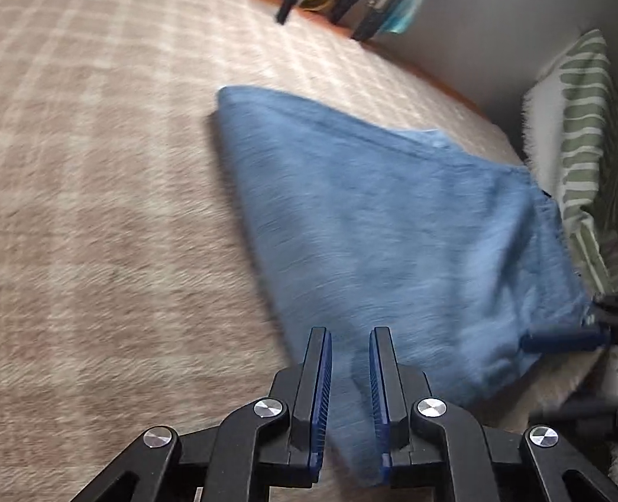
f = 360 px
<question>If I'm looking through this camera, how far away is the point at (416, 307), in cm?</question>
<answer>The camera is 20.1 centimetres from the point at (416, 307).</answer>
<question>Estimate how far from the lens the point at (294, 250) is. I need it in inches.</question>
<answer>Its depth is about 7.1 inches.</answer>
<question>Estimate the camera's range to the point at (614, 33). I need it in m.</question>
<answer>Estimated at 0.554 metres.</answer>
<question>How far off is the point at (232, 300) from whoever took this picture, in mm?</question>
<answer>169 millimetres, roughly.</answer>
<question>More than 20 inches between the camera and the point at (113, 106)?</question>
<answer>no</answer>
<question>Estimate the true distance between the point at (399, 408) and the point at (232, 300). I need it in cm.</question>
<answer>About 10.7 centimetres.</answer>
